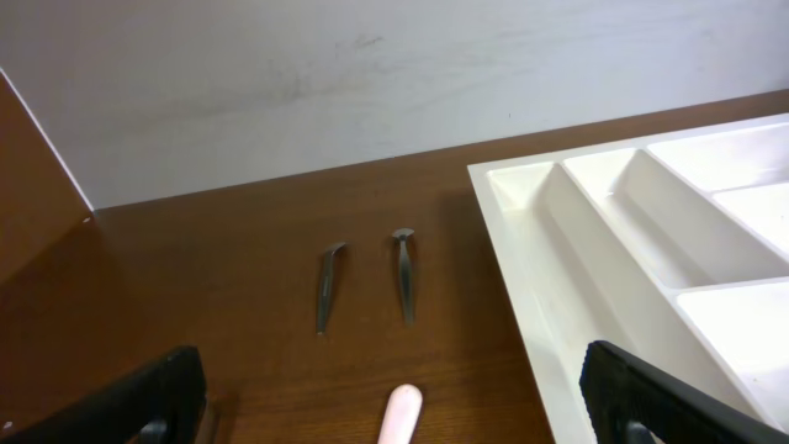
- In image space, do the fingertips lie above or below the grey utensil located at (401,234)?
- In the photo, the fingertips are below the grey utensil located at (401,234).
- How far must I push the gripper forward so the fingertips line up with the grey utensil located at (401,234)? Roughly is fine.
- 31 centimetres.
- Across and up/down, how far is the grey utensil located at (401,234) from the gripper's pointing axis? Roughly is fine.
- 1 centimetre right, 13 centimetres down.
